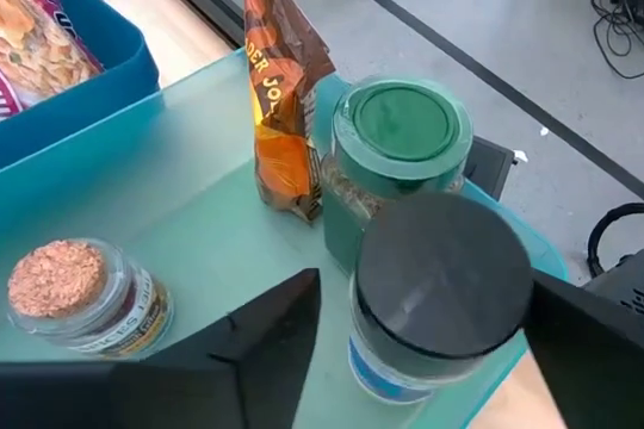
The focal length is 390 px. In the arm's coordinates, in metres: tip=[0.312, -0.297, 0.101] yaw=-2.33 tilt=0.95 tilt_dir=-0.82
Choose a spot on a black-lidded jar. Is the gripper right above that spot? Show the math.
Black-lidded jar: at (440, 286)
Going straight down, the gripper lands at: (417, 283)
Gap right in the image ≈ 0.000 m
Gap up in the image ≈ -0.011 m
Image right, in the arm's axes = (cos(yaw), sin(yaw)) = (cos(-2.33), sin(-2.33)) = (-0.688, -0.725)
Image up, in the arm's axes = (-sin(yaw), cos(yaw)) = (0.725, -0.688)
Move = gap right × image right + gap up × image up = 0.000 × (-0.688, -0.725) + (-0.011) × (0.725, -0.688) = (-0.008, 0.008) m
Target = tip + move = (0.312, -0.297) + (-0.008, 0.008) = (0.304, -0.289) m
Length of the move = √((-0.008)² + 0.008²) = 0.011 m
Lined up (within 0.02 m)? 0.011 < 0.02, so yes
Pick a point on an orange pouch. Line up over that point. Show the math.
Orange pouch: at (283, 113)
Going straight down, the gripper lands at: (417, 283)
Gap right in the image ≈ -0.047 m
Gap up in the image ≈ 0.061 m
Image right, in the arm's axes = (cos(yaw), sin(yaw)) = (cos(-2.33), sin(-2.33)) = (-0.688, -0.725)
Image up, in the arm's axes = (-sin(yaw), cos(yaw)) = (0.725, -0.688)
Move = gap right × image right + gap up × image up = -0.047 × (-0.688, -0.725) + 0.061 × (0.725, -0.688) = (0.077, -0.008) m
Target = tip + move = (0.312, -0.297) + (0.077, -0.008) = (0.389, -0.305) m
Length of the move = √(0.077² + (-0.008)²) = 0.077 m
Lined up before the move (within 0.02 m)? 0.077 ≥ 0.02, so no
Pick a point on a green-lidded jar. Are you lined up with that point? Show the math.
Green-lidded jar: at (400, 135)
Going straight down, the gripper lands at: (417, 283)
Gap right in the image ≈ -0.007 m
Gap up in the image ≈ 0.040 m
Image right, in the arm's axes = (cos(yaw), sin(yaw)) = (cos(-2.33), sin(-2.33)) = (-0.688, -0.725)
Image up, in the arm's axes = (-sin(yaw), cos(yaw)) = (0.725, -0.688)
Move = gap right × image right + gap up × image up = -0.007 × (-0.688, -0.725) + 0.040 × (0.725, -0.688) = (0.034, -0.022) m
Target = tip + move = (0.312, -0.297) + (0.034, -0.022) = (0.346, -0.319) m
Length of the move = √(0.034² + (-0.022)²) = 0.040 m
Lined up (within 0.02 m)? 0.040 ≥ 0.02, so no
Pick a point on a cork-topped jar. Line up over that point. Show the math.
Cork-topped jar: at (85, 290)
Going straight down, the gripper lands at: (417, 283)
Gap right in the image ≈ -0.111 m
Gap up in the image ≈ 0.006 m
Image right, in the arm's axes = (cos(yaw), sin(yaw)) = (cos(-2.33), sin(-2.33)) = (-0.688, -0.725)
Image up, in the arm's axes = (-sin(yaw), cos(yaw)) = (0.725, -0.688)
Move = gap right × image right + gap up × image up = -0.111 × (-0.688, -0.725) + 0.006 × (0.725, -0.688) = (0.081, 0.076) m
Target = tip + move = (0.312, -0.297) + (0.081, 0.076) = (0.393, -0.221) m
Length of the move = √(0.081² + 0.076²) = 0.111 m
Lined up before the move (within 0.02 m)? 0.111 ≥ 0.02, so no
